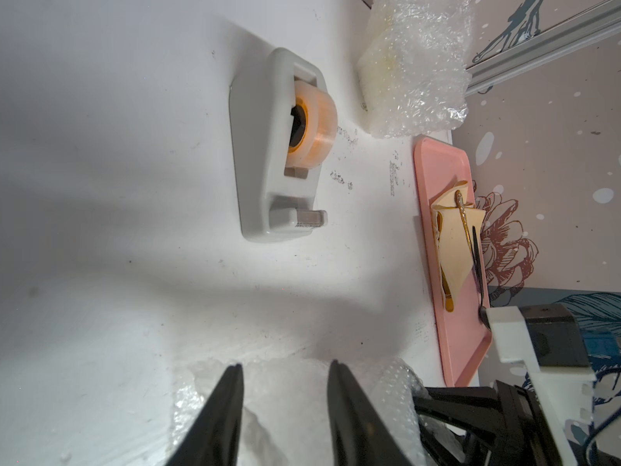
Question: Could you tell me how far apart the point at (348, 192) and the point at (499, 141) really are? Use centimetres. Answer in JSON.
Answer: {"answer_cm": 48.7}

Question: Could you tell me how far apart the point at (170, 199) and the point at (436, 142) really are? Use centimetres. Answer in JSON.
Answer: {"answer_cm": 44.2}

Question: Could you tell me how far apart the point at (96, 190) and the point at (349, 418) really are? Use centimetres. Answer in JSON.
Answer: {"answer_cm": 14.3}

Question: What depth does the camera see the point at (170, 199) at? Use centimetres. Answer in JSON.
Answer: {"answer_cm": 14.6}

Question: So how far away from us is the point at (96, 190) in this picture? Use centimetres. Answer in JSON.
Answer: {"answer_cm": 12.0}

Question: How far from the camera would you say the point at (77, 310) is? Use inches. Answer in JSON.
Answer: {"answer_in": 4.4}

